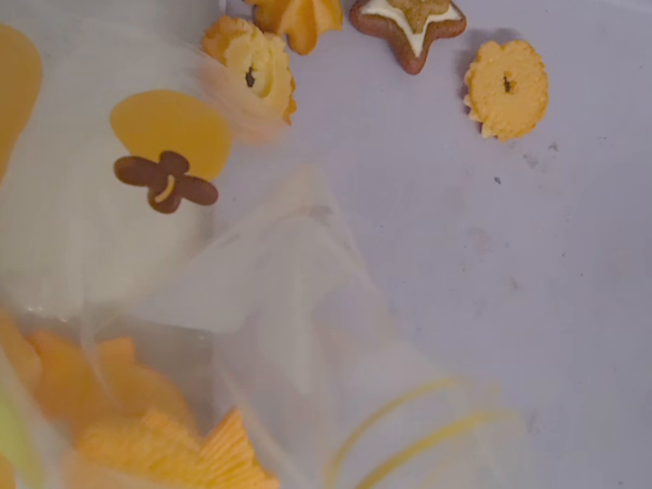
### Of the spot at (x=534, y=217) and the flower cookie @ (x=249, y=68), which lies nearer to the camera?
flower cookie @ (x=249, y=68)

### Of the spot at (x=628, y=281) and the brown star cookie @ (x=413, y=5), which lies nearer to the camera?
brown star cookie @ (x=413, y=5)

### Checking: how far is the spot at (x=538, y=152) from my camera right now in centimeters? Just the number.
28.8

